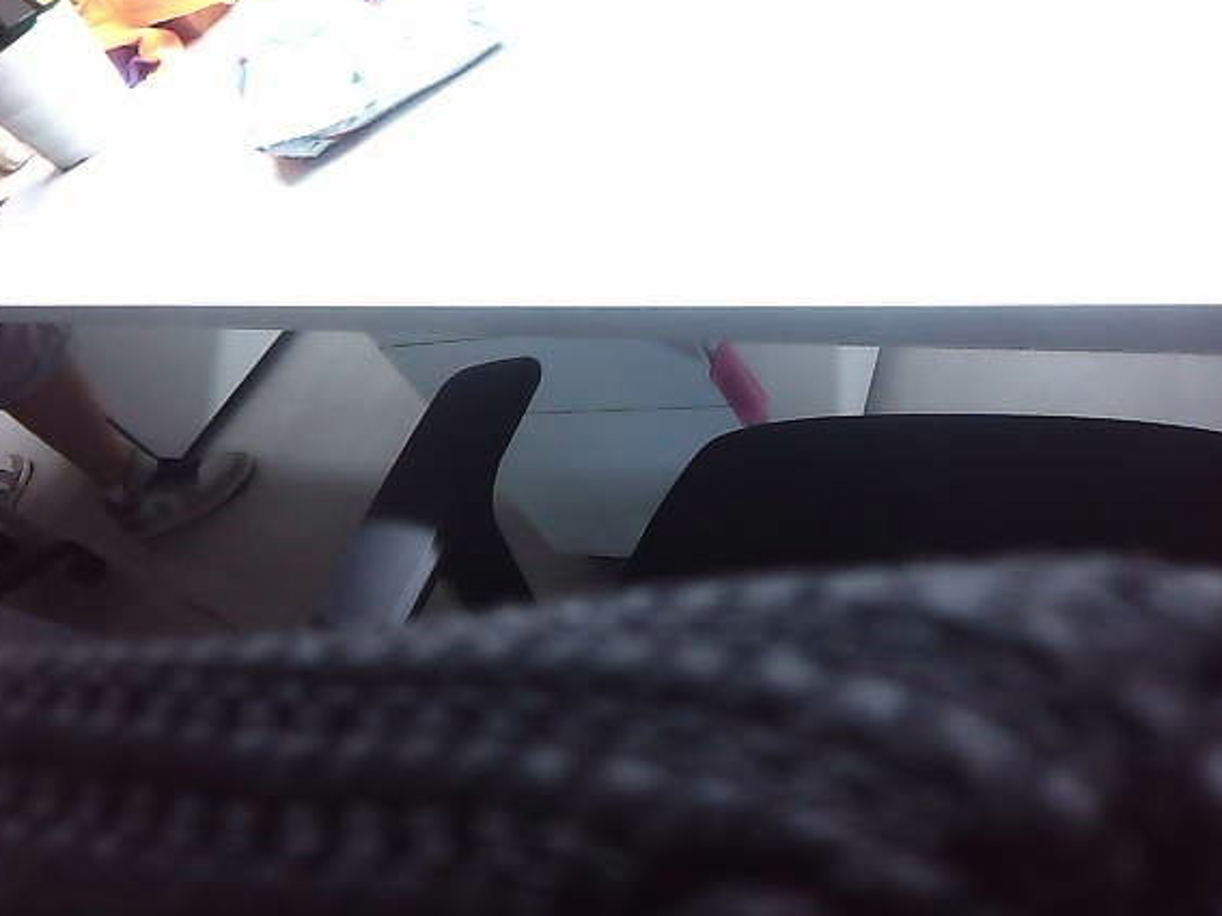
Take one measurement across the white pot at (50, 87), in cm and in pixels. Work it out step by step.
Actual size ≈ 13.8 cm
Opposite edges: (6, 126), (103, 56)
Apparent size = √((103 − 6)² + (126 − 56)²) = 120 px
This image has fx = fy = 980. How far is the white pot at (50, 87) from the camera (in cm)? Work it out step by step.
Distance from the camera = focal length × actual size / apparent size = 980 × 13.8 / 120 = 112.7 cm
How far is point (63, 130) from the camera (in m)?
1.144
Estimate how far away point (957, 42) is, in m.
0.488
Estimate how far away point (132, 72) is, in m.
1.309
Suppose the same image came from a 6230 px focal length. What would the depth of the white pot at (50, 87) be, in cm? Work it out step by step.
Distance from the camera = focal length × actual size / apparent size = 6230 × 13.8 / 120 = 716.5 cm
